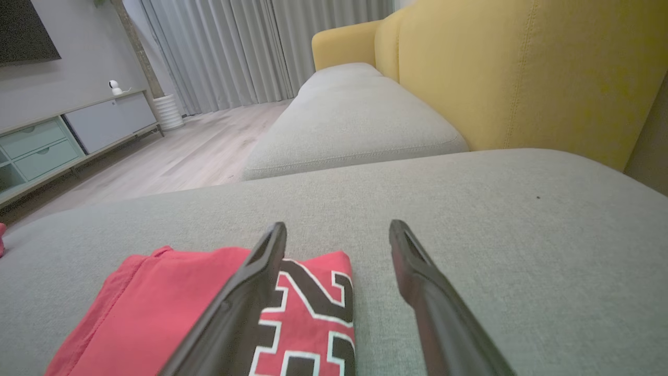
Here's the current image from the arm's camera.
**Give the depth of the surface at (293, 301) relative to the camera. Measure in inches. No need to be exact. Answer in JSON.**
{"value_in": 6}

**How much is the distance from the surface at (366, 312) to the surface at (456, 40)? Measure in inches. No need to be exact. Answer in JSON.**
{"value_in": 29}

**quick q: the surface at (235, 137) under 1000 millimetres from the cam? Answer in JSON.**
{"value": false}

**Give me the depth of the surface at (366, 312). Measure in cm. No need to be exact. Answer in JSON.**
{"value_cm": 19}

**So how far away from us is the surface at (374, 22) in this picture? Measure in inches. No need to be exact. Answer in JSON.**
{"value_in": 94}

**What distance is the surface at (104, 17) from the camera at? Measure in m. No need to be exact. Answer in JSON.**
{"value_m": 2.44}

